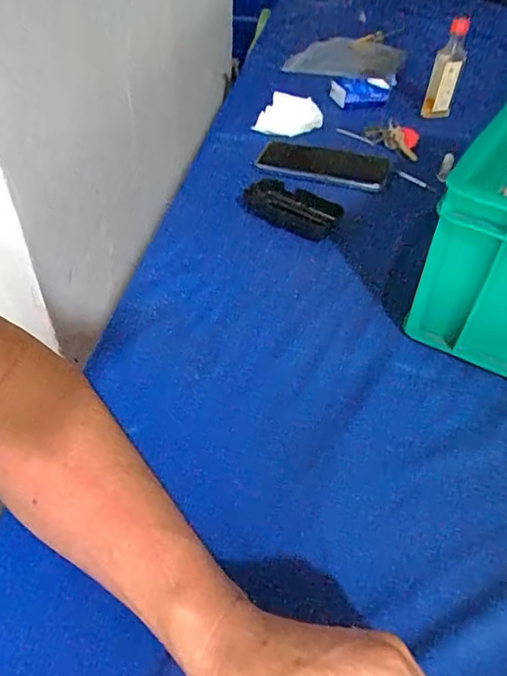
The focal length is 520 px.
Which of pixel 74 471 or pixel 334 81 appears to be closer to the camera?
pixel 74 471

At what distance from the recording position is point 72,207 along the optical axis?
92.5 centimetres

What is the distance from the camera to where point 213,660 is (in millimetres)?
228

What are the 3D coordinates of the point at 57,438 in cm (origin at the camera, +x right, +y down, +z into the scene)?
(-11.7, 6.0, 30.1)

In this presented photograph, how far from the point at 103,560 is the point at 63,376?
0.12 metres

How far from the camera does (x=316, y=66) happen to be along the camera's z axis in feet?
3.00

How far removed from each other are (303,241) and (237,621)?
412 millimetres

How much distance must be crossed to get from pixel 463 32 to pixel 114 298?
0.80 m

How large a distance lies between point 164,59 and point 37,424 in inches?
48.21

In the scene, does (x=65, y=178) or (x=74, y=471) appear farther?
(x=65, y=178)

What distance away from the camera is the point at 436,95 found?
78.5cm

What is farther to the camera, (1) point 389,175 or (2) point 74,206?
(2) point 74,206

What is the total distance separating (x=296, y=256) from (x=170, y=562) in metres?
0.38

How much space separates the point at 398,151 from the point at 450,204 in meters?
0.38

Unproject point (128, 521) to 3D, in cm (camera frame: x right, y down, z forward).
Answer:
(-6.8, 10.0, 27.4)

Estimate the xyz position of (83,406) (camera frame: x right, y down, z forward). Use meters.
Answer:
(-0.106, 0.043, 0.318)

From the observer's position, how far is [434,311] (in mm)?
442

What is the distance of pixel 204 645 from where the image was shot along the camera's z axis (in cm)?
23.3

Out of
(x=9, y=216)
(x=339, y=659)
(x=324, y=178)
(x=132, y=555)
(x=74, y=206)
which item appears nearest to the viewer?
(x=339, y=659)

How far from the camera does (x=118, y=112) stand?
41.50 inches

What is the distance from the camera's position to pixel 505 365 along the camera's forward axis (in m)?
0.43

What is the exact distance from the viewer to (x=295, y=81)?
0.95 m

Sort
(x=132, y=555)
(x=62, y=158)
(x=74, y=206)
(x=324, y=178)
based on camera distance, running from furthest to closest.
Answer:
1. (x=74, y=206)
2. (x=62, y=158)
3. (x=324, y=178)
4. (x=132, y=555)
